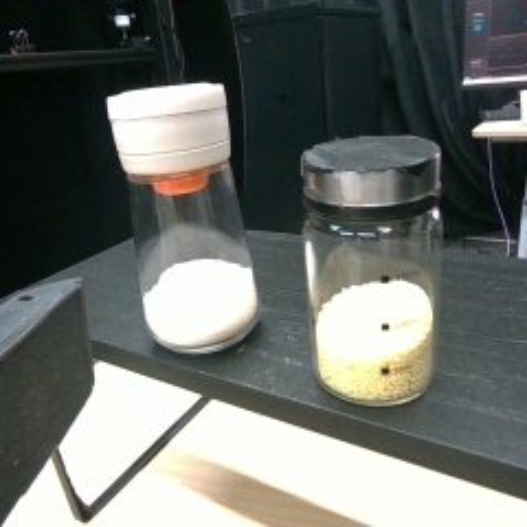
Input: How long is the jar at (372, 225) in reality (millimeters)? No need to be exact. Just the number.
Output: 114
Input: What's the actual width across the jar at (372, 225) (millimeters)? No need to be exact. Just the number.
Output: 53
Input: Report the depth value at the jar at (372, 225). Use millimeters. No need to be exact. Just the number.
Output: 176
